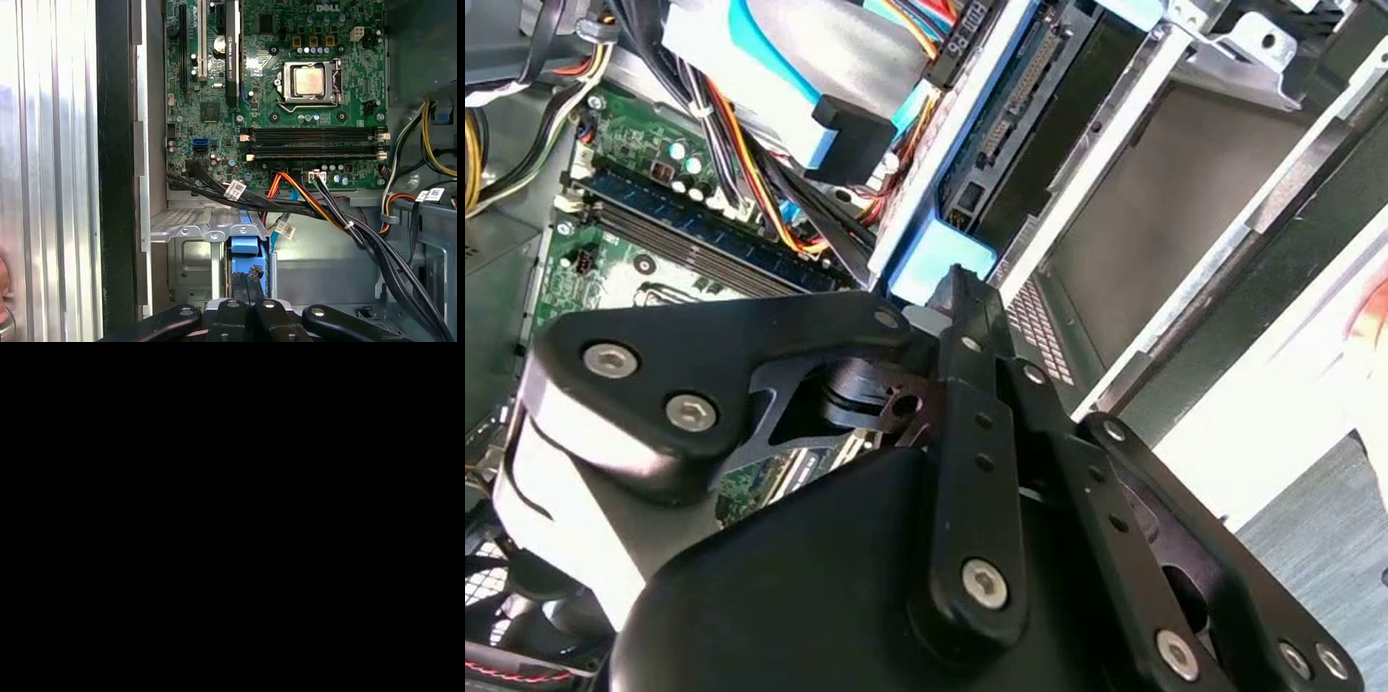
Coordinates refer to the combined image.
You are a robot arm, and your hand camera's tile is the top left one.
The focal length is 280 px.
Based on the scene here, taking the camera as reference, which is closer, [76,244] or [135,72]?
[135,72]

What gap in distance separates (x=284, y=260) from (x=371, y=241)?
0.110 m

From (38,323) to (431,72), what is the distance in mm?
501

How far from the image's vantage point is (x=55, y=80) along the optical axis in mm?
328

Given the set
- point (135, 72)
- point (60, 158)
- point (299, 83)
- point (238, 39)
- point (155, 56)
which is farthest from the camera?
point (60, 158)

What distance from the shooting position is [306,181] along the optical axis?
0.988ft

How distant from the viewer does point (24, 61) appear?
1.076 ft

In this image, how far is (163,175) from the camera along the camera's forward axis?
29.9 centimetres

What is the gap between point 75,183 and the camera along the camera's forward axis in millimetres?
331

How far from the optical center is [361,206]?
32.3cm

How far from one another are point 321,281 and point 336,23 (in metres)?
0.296

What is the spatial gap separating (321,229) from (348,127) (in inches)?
4.76

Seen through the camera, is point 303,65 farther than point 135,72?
Yes

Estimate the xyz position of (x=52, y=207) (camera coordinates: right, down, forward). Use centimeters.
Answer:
(-20.8, 4.0, 33.1)

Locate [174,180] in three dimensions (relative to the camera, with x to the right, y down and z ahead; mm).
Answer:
(-53, 6, 275)

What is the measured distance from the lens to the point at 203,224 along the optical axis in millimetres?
199

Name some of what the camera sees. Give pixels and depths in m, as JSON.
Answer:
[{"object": "disk", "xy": [247, 245], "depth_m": 0.170}, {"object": "green motherboard", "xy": [214, 106], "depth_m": 0.310}]

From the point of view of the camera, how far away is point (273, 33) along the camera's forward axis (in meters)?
0.310
